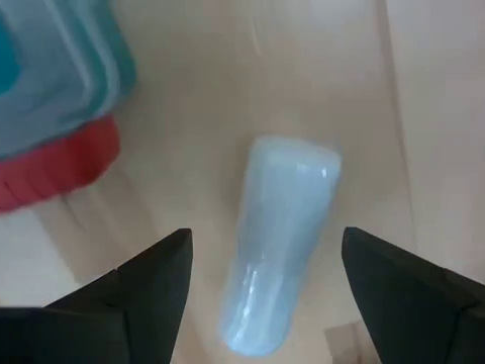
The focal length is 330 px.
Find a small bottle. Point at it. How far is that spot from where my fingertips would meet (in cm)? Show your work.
Where the fingertips would meet: pixel (268, 239), depth ~ 10.9 cm
Small bottle: pixel (294, 167), depth ~ 10.3 cm
Forward = object depth - fingertip depth = 10.3 - 10.9 = -0.6 cm
Right of the fingertips ~ 0.8 cm
Down from the fingertips ~ -2.4 cm
Distance = sqrt(forward**2 + right**2 + down**2) = sqrt((-0.6)**2 + 0.8**2 + (-2.4)**2) = 2.6 cm
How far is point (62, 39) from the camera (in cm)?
6.3
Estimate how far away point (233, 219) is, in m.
0.125
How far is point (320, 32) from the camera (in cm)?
10.1
